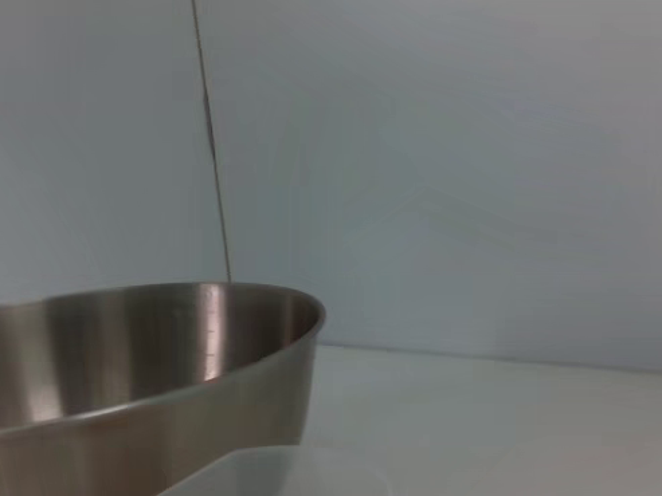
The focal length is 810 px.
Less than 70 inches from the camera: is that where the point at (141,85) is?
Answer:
yes
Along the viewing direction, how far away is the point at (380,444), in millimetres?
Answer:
About 453 millimetres from the camera.
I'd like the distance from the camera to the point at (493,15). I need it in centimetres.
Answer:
About 51.6 centimetres from the camera.
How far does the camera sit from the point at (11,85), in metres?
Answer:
Close to 0.812 metres.
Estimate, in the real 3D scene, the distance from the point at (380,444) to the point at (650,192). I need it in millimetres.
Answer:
They're about 219 millimetres apart.
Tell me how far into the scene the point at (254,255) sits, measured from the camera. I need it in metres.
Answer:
The depth is 0.672 metres.
